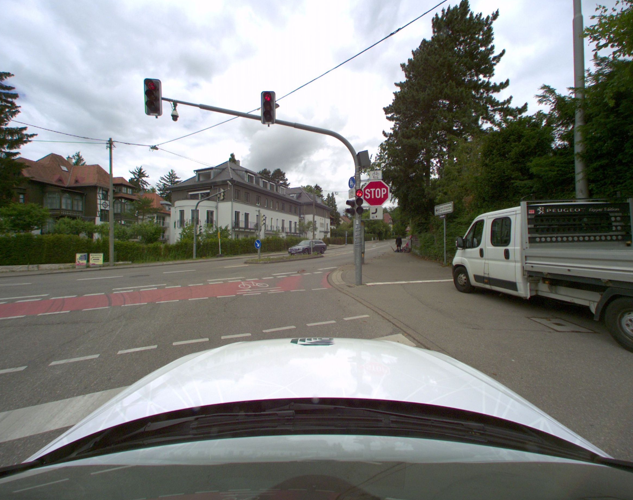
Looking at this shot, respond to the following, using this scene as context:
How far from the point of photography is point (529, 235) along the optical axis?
536 centimetres

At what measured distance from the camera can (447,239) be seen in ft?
46.7

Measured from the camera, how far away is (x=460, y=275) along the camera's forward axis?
7575mm

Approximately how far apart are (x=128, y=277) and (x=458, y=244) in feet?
44.0

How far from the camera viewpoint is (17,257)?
1811 centimetres

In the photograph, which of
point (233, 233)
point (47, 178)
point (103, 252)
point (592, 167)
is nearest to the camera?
point (592, 167)

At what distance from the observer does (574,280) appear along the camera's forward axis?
4396mm

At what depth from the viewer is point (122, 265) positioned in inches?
815

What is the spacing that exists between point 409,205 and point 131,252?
23209 mm

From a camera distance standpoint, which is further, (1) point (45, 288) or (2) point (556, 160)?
(1) point (45, 288)

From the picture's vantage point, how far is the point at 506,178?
919 centimetres

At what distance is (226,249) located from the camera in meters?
28.1

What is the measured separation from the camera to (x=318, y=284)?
915cm

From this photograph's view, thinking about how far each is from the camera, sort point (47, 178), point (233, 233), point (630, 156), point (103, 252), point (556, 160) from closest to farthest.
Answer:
1. point (630, 156)
2. point (556, 160)
3. point (103, 252)
4. point (233, 233)
5. point (47, 178)

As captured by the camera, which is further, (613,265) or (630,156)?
(630,156)

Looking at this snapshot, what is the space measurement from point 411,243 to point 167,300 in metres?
25.2

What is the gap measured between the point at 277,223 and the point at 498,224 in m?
42.2

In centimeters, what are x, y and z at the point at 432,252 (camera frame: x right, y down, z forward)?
(704, 14, 1640)

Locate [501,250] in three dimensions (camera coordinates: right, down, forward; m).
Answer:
(4.03, 0.00, 5.89)

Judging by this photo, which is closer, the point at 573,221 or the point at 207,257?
the point at 573,221

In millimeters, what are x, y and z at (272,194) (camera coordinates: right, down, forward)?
(-7581, -9352, 43776)

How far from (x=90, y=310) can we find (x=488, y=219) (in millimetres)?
9384

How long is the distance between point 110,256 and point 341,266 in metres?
18.4
